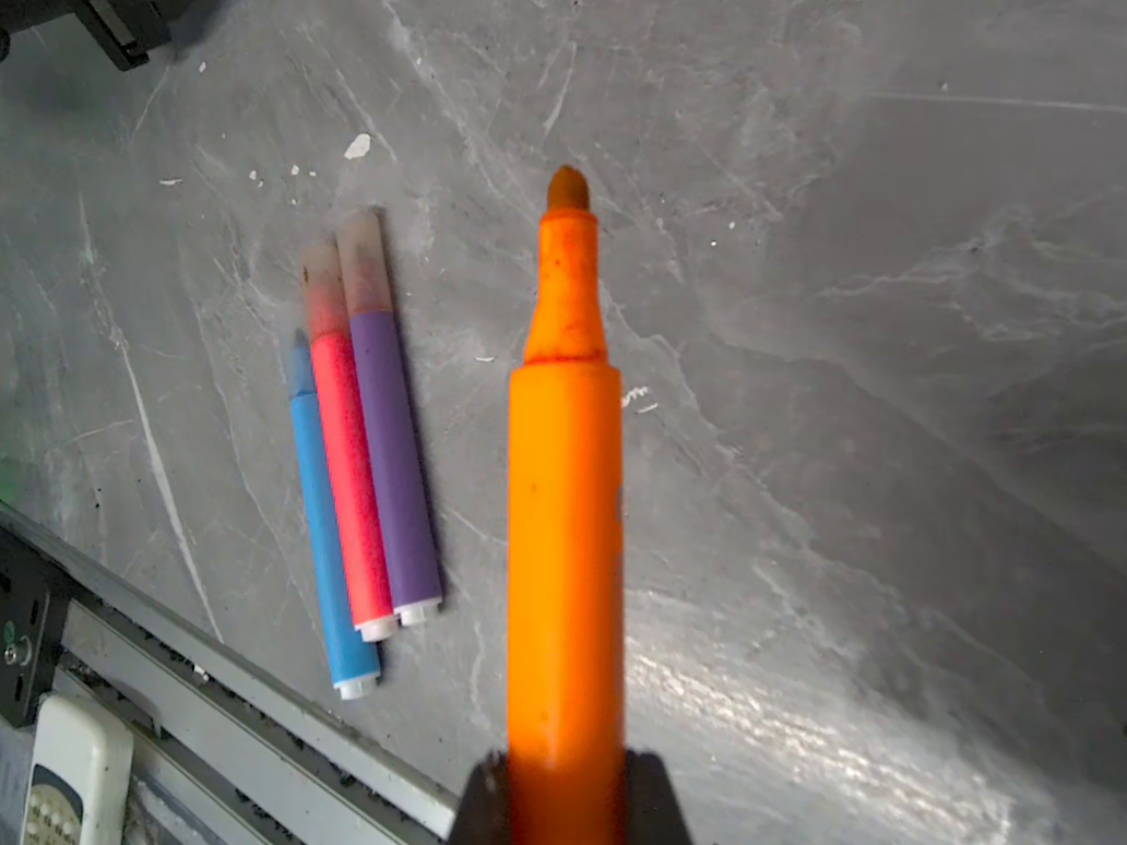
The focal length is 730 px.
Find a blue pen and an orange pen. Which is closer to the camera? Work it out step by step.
Blue pen: at (353, 662), depth ≈ 24.0 cm
Orange pen: at (564, 389), depth ≈ 9.3 cm
Comparison: 9.3 < 24.0
Closer: orange pen
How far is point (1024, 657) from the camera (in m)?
0.155
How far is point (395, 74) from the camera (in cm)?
27.2
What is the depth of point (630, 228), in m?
0.214
